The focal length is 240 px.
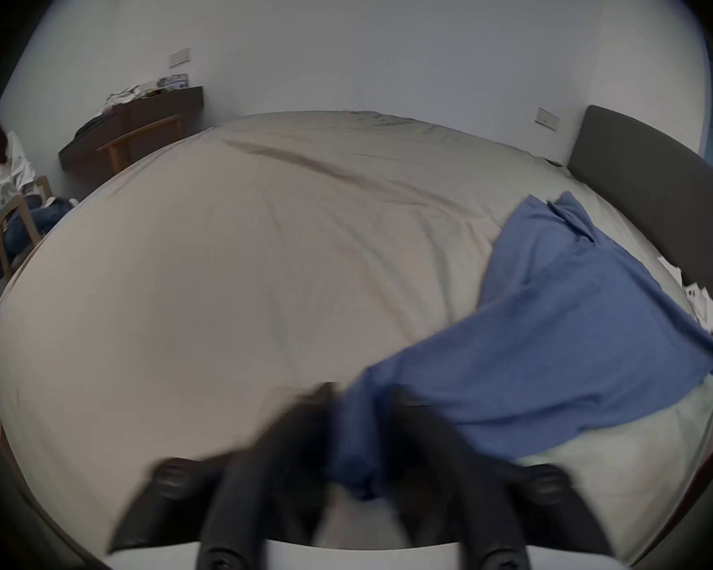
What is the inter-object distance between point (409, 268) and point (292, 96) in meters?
1.301

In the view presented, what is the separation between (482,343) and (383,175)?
0.937 ft

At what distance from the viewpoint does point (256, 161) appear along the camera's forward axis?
0.362m

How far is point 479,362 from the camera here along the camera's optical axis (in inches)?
5.21

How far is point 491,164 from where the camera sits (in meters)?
0.519

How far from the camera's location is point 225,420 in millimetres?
99

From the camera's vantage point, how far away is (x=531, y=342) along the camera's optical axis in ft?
0.471

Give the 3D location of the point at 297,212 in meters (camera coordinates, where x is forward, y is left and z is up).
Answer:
(0.238, 0.062, 0.076)

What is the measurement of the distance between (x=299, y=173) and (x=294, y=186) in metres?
0.053

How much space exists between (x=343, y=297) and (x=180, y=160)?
1.890ft

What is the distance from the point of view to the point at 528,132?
92.0cm

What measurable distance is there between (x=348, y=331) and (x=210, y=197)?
26.8cm

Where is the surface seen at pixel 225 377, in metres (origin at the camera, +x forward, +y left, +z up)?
(0.115, 0.075, -0.053)

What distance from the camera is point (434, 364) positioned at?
13.3 centimetres

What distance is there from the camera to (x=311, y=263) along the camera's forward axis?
0.604ft

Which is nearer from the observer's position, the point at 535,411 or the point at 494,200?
the point at 535,411

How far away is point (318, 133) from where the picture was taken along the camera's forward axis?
1.812ft

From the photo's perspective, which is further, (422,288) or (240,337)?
(422,288)

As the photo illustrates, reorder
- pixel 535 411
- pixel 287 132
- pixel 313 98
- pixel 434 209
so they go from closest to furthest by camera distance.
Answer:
1. pixel 535 411
2. pixel 434 209
3. pixel 287 132
4. pixel 313 98

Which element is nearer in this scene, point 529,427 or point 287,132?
point 529,427

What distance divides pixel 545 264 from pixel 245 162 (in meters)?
0.491

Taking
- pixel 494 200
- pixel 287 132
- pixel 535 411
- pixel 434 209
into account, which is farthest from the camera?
pixel 287 132

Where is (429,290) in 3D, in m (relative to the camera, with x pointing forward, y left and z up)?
(0.171, -0.054, -0.004)
